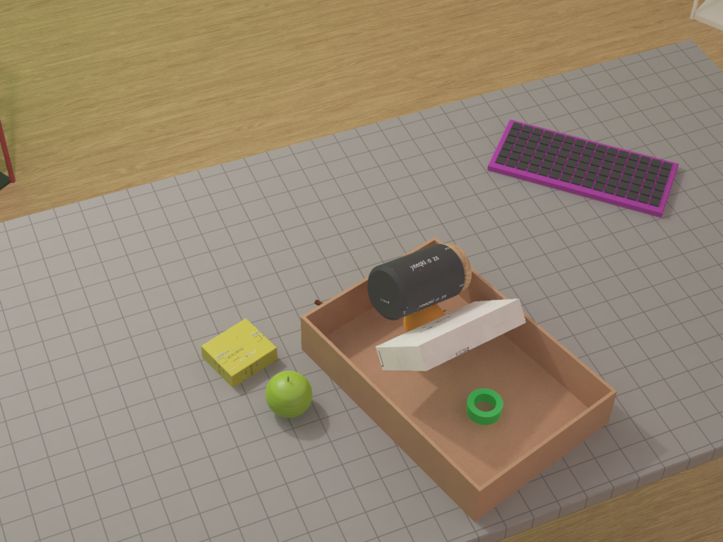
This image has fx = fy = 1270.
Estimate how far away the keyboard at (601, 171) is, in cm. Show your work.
Real span ≈ 29.8 cm
Edges: (498, 144), (669, 190)
Span in pixels = √((669 − 498)² + (190 − 144)²) = 177 px
Depth = focal length × real span / span in pixels = 1270 × 29.8 / 177 = 213.8 cm
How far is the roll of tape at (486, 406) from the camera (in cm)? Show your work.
Real span ≈ 5.1 cm
Edges: (466, 404), (502, 409)
Span in pixels = √((502 − 466)² + (409 − 404)²) = 36 px
Depth = focal length × real span / span in pixels = 1270 × 5.1 / 36 = 179.9 cm
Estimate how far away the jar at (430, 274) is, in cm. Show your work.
Real span ≈ 16.0 cm
Edges: (370, 299), (468, 259)
Span in pixels = √((468 − 370)² + (299 − 259)²) = 106 px
Depth = focal length × real span / span in pixels = 1270 × 16.0 / 106 = 191.7 cm
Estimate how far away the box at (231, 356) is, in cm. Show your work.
Real span ≈ 8.8 cm
Edges: (214, 368), (264, 336)
Span in pixels = √((264 − 214)² + (368 − 336)²) = 59 px
Depth = focal length × real span / span in pixels = 1270 × 8.8 / 59 = 189.4 cm
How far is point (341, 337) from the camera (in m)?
1.91
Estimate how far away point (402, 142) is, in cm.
221.4
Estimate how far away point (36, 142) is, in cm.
318.2
